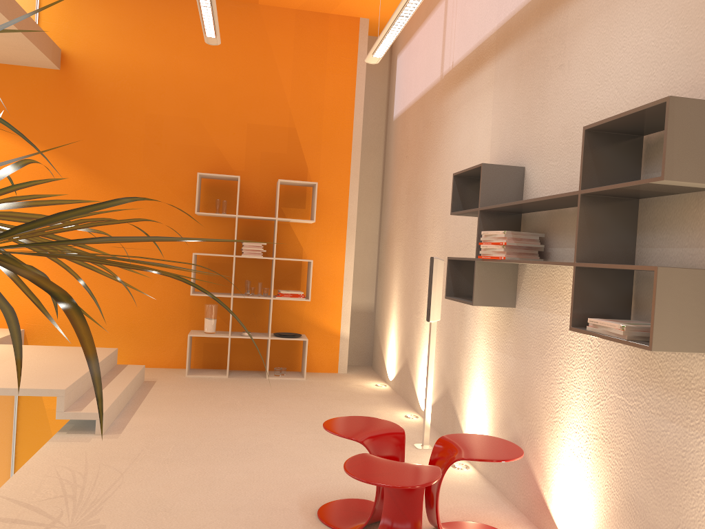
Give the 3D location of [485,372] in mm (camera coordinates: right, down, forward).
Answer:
(823, 669, 3793)

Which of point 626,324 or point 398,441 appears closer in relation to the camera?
point 626,324

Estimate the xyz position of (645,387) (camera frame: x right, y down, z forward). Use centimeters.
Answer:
(110, 46, 229)

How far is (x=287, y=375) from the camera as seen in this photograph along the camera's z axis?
6.26 m

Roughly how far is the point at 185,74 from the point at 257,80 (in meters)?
0.73

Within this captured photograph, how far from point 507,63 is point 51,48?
173 inches

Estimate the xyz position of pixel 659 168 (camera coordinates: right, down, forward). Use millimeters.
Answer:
(1150, -360, 2288)

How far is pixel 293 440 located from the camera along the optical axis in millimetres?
4186

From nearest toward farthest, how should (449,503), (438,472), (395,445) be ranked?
(438,472)
(395,445)
(449,503)

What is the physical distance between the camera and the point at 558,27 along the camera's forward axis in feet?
10.2

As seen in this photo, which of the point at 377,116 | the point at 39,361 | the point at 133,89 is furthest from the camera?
the point at 377,116

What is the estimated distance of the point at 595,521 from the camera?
8.39ft

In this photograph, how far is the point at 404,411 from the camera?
5.16 metres

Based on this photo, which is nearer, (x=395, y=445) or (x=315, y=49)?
(x=395, y=445)

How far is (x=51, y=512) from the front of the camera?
2.87 meters

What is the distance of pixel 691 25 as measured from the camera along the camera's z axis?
7.09 feet

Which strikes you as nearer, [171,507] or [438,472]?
[438,472]

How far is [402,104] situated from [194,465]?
4.20 metres

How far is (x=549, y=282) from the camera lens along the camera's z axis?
10.0 ft

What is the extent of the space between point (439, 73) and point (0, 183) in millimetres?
4366

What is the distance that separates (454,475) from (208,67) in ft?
15.5

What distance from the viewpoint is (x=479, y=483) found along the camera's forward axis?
3599 millimetres

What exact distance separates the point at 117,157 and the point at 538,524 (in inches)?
203
